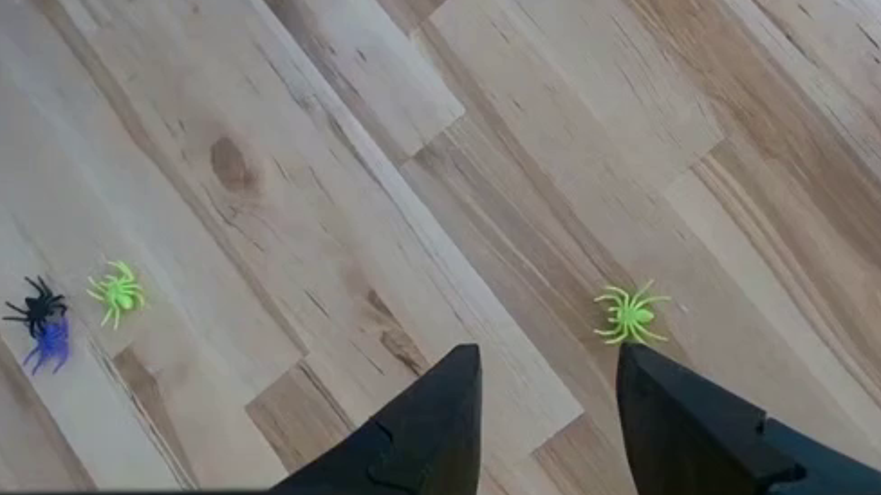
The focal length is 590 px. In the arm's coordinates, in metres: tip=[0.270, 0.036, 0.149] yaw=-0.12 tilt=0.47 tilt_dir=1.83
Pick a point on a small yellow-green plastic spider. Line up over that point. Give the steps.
Small yellow-green plastic spider: at (630, 311)
Where the gripper would land: (588, 335)
Gap right in the image ≈ 0.019 m
Gap up in the image ≈ 0.011 m
Image right, in the arm's axes = (cos(yaw), sin(yaw)) = (cos(-0.12), sin(-0.12)) = (0.993, -0.120)
Image up, in the arm's axes = (-sin(yaw), cos(yaw)) = (0.120, 0.993)
Move = gap right × image right + gap up × image up = 0.019 × (0.993, -0.120) + 0.011 × (0.120, 0.993) = (0.020, 0.009) m
Goal = tip + move = (0.270, 0.036) + (0.020, 0.009) = (0.290, 0.045) m
Length of the move = √(0.020² + 0.009²) = 0.022 m
Lined up to begin with (within 0.02 m)? 0.022 ≥ 0.02, so no
